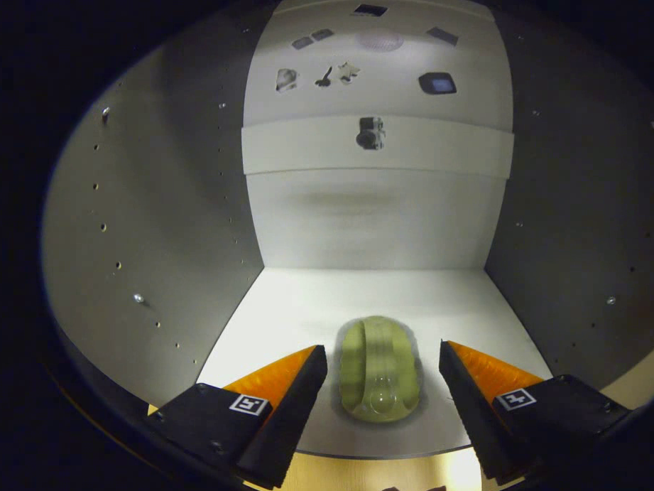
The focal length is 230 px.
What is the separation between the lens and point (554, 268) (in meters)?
0.16

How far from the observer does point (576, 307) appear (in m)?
0.11

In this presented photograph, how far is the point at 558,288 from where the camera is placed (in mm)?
147

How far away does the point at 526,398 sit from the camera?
0.04 meters

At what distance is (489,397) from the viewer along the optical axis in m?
0.06

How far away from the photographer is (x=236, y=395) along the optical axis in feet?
0.26
